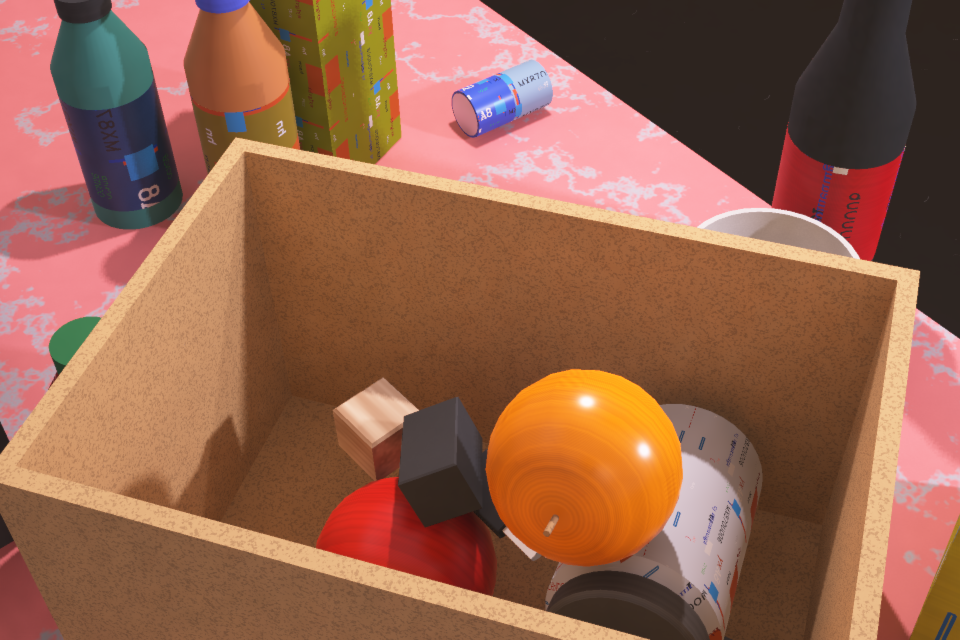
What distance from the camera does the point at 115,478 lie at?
1.664 ft

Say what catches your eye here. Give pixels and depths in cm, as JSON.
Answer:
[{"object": "battery", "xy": [502, 98], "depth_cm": 82.1}]

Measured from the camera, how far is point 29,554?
0.464m

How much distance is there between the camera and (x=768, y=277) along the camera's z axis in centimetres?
51.2

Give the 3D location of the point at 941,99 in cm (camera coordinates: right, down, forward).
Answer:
(81.1, -38.7, 219.3)

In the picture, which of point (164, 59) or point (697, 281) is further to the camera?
point (164, 59)

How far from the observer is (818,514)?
0.607 m

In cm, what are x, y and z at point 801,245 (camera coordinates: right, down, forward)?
(16.9, -3.9, 65.4)

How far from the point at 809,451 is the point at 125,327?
1.017 ft

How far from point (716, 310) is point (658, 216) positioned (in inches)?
9.89

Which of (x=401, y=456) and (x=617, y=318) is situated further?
(x=617, y=318)

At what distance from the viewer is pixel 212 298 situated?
558mm

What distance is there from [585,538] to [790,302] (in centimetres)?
14.7

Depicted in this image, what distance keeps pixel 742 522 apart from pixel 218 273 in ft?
0.830

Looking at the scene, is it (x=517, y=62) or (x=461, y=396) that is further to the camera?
(x=517, y=62)

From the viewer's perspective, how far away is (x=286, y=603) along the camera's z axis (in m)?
0.426

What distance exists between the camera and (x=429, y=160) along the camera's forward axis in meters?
0.821

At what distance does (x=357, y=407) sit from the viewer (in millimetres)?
557
